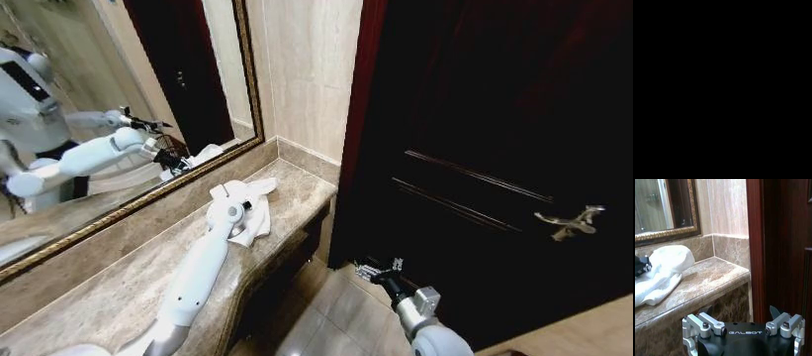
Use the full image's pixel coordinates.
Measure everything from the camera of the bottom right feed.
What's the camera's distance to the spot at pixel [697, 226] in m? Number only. 0.767
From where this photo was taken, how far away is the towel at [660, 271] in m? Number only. 0.490
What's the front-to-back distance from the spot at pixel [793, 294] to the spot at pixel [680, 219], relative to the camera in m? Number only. 0.218
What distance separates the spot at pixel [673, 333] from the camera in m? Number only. 0.428
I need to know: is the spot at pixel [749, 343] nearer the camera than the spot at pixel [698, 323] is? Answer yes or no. Yes.
